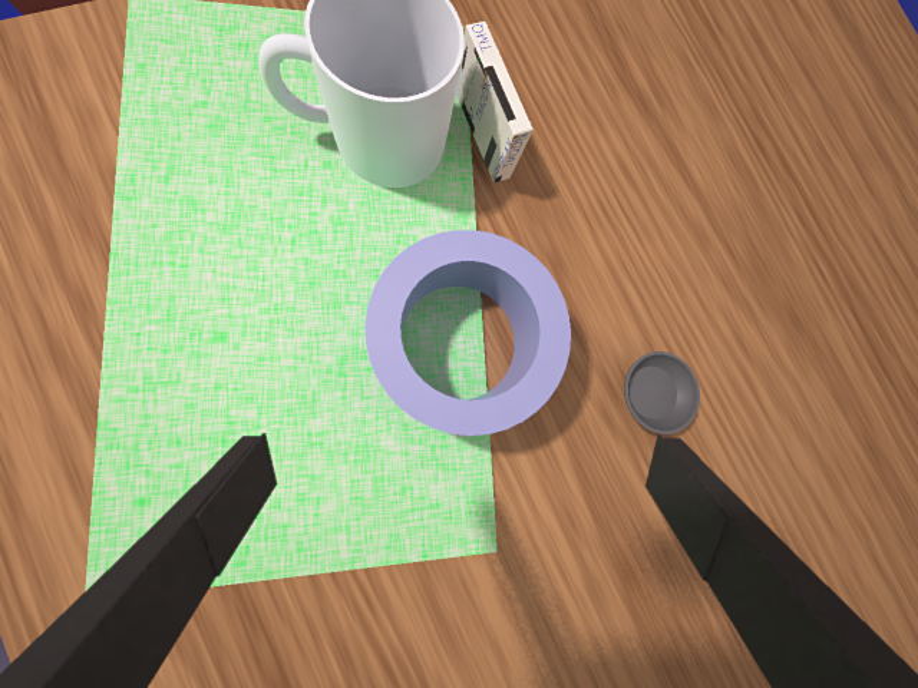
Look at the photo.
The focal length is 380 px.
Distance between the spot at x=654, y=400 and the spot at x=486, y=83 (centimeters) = 23.3
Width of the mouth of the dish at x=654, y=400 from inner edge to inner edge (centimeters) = 5.1
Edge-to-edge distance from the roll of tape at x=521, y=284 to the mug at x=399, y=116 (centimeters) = 5.6
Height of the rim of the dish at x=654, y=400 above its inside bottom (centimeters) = 1.0
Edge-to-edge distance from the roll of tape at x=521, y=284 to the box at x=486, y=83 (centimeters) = 6.2
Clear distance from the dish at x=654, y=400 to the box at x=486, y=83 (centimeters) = 15.5
